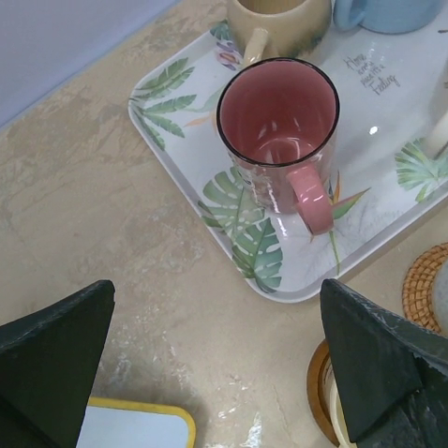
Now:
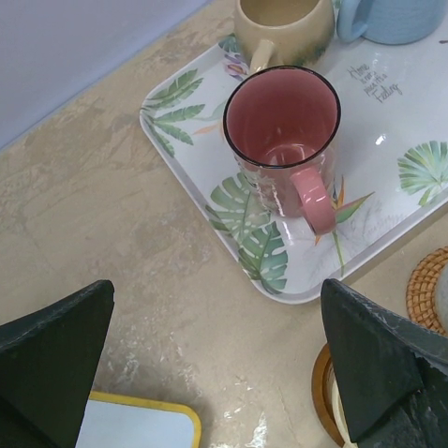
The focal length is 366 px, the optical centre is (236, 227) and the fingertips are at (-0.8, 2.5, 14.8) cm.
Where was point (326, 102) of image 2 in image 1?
[324, 96]
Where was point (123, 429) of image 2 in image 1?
[116, 433]
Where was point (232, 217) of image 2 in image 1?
[226, 213]
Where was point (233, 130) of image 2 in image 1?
[227, 125]
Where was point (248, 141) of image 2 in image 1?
[242, 136]
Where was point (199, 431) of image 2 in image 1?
[193, 433]
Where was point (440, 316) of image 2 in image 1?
[436, 315]
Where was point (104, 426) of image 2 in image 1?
[96, 431]
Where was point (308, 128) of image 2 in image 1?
[304, 122]
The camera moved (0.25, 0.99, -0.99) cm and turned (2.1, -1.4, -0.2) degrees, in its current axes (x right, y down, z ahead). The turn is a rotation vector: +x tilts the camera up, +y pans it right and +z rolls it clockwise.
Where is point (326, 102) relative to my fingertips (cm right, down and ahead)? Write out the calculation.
Match in image 1: (324, 96)
Lens distortion: small
With the camera's turn undone = (324, 96) rotated by (-2.1, 1.4, 0.2) degrees = (333, 111)
Parallax in y = 111 - 102 = 9 px, too small to triangulate
Depth by eye ≈ 27.6 cm
Right of the camera = (x - centre x) · depth / focal length = (326 - 236) · 27.6 / 366 = 6.8 cm
Down from the camera = (y - centre y) · depth / focal length = (102 - 227) · 27.6 / 366 = -9.4 cm
Offset = (right, down, depth) - fingertips = (6.8, -9.4, 27.6) - (-0.8, 2.5, 14.8) = (7.6, -11.9, 12.8) cm
If I closed now, would that point be between the fingertips? no
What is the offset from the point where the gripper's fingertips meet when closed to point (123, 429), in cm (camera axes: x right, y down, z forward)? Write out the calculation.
Match in image 1: (116, 433)
Lens distortion: small
With the camera's turn undone = (116, 433) rotated by (-2.1, 1.4, 0.2) degrees = (123, 449)
Parallax in y = 449 - 429 = 20 px
Pixels from centre = 449 - 227 = 222 px
Depth = (focal length · move down - pixels from centre · move ahead) / parallax = (366 · 0.99 - 222 · (-0.99)) / 20 = (362.34 - (-219.78)) / 20 = 582.12 / 20 = 29.1 cm
Right of the camera ≈ -9.1 cm
Down from the camera ≈ 16.3 cm
Offset = (right, down, depth) - fingertips = (-9.1, 16.3, 29.1) - (-0.8, 2.5, 14.8) = (-8.3, 13.8, 14.3) cm
If I closed now, would that point be between the fingertips? no
